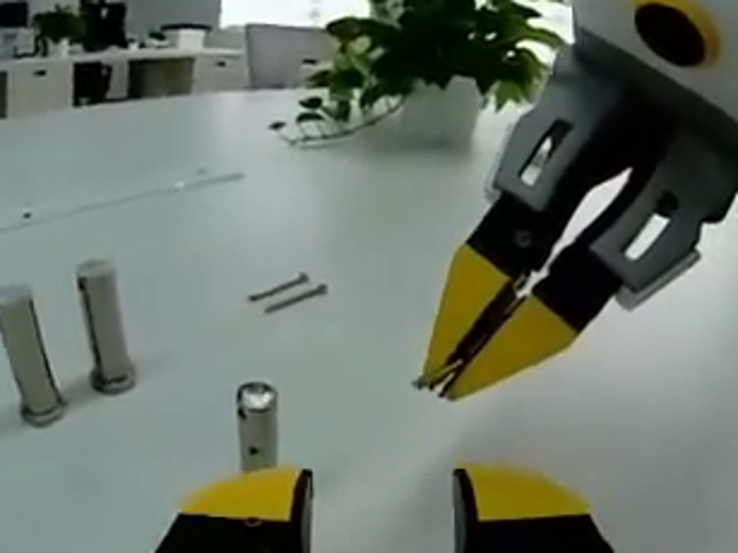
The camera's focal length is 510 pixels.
* **the point at <296, 337>-to-point at <606, 330> depth gap (centimeters):** 4.8
* **deeper of the point at <138, 198> and the point at <157, 37>:** point at <157, 37>
* **nearest to cam (the point at <227, 239>|the point at <667, 342>):** point at <667, 342>
* **camera range to the point at <111, 323> (centimeters):** 21.8
* **spatial distance the point at <157, 37> to the point at <606, 330> (centimeters):** 402.8
